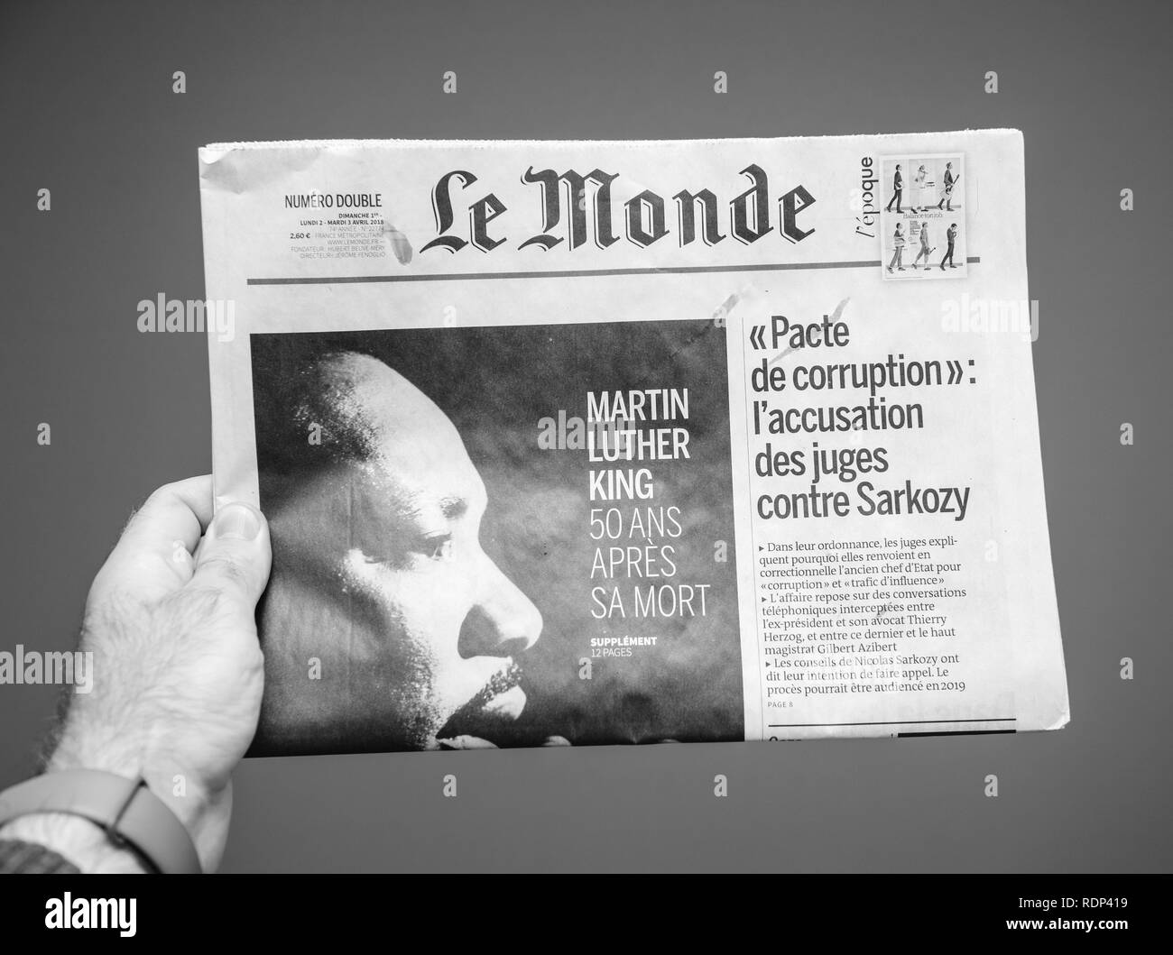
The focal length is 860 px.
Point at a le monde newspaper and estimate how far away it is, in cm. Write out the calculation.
Position in the image: (632, 439)
Edge pixels: (217, 404), (1040, 474)
Span in pixels = √((1040 − 217)² + (474 − 404)²) = 826 px
Physical span ≈ 32.1 cm
Distance = focal length × physical span / span in pixels = 860 × 32.1 / 826 = 33.4 cm
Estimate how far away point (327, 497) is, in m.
0.333
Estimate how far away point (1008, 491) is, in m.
0.335
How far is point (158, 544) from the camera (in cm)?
32.5
